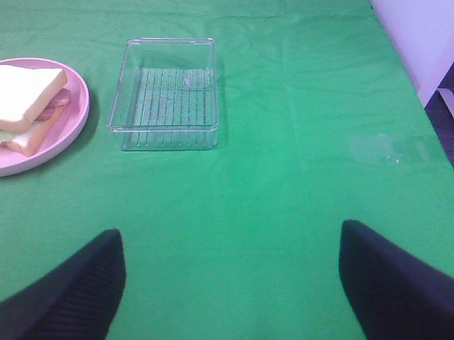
[request] If the end effector travels 70cm straight along where it's pointed, does it stop short of the plate @ (67, 127)? Return a boolean.
[reply] false
[request] The gripper needs to line up with the plate @ (67, 127); what side-to-side move does that take? Answer in cm.
[reply] 20.3 left
